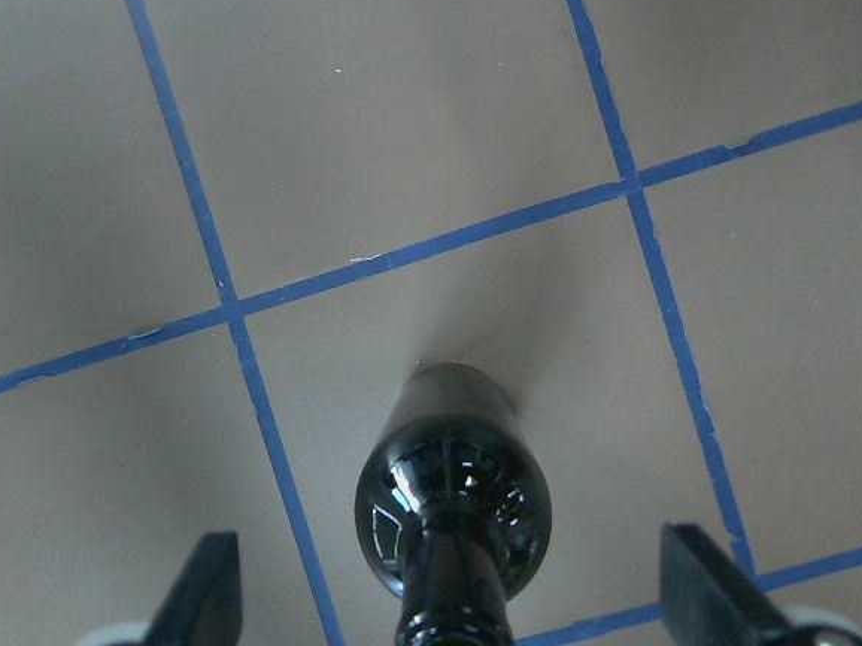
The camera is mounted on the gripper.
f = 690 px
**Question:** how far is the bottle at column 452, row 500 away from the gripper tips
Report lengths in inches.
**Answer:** 2.9

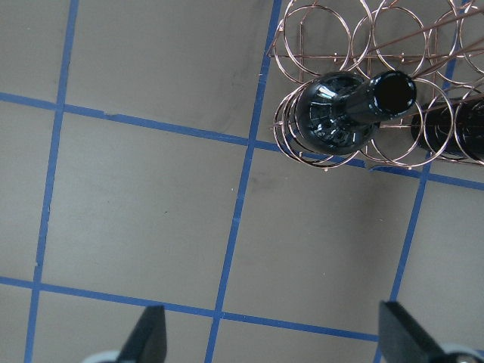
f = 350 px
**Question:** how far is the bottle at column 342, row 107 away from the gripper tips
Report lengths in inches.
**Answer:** 6.4

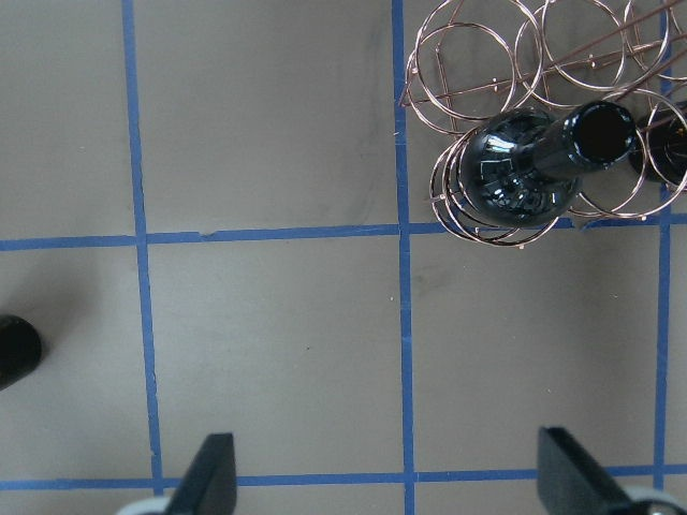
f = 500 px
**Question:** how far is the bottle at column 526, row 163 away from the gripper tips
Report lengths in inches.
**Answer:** 6.7

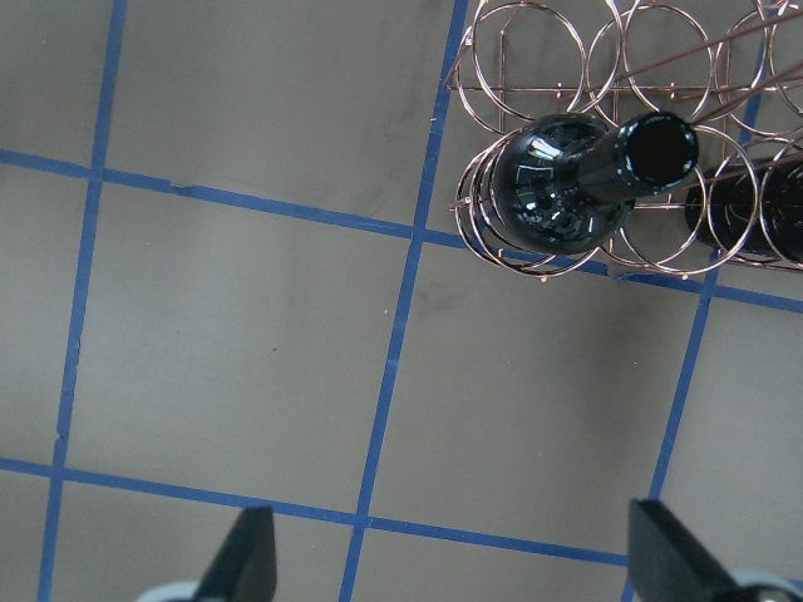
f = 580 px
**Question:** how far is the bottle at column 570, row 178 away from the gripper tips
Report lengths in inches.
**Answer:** 6.4

